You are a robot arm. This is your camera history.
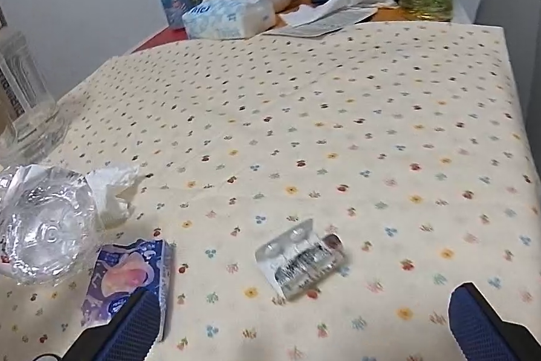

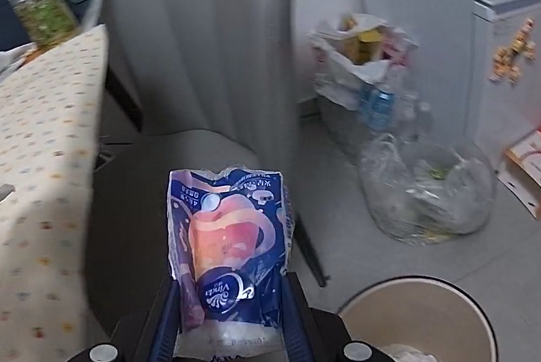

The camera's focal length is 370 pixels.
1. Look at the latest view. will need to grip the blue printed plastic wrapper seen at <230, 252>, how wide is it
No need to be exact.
4 cm
